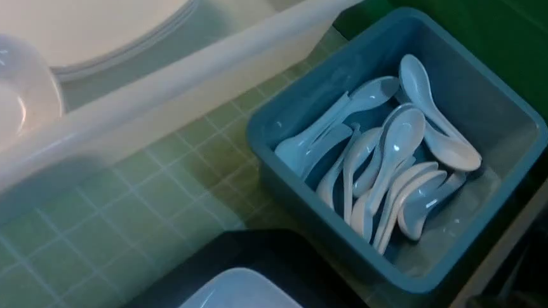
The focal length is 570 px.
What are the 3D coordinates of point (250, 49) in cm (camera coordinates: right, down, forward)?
(-2.0, -9.1, 50.7)

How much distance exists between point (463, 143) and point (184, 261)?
360 mm

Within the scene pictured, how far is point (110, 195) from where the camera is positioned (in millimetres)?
554

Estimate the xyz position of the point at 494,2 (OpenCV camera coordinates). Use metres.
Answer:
(0.233, -0.160, 0.612)

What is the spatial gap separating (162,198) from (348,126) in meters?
0.23

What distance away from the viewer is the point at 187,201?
571 millimetres

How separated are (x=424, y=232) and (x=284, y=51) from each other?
246 millimetres

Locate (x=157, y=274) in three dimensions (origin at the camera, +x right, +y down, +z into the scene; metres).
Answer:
(-0.106, 0.110, 0.524)

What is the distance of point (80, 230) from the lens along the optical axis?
52.9 cm

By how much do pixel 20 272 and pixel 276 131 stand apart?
0.867 feet

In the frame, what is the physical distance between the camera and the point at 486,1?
618 mm

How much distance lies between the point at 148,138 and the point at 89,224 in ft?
0.33

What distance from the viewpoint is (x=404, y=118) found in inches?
26.00

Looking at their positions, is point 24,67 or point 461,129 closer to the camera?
point 24,67

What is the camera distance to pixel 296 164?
1.985 ft

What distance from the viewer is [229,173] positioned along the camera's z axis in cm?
60.0

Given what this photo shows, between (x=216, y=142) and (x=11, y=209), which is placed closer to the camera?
(x=11, y=209)

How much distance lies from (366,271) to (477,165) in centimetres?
20.3

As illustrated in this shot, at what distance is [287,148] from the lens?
0.60 metres

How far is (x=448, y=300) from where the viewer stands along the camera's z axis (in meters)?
0.60

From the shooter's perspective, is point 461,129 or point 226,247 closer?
point 226,247
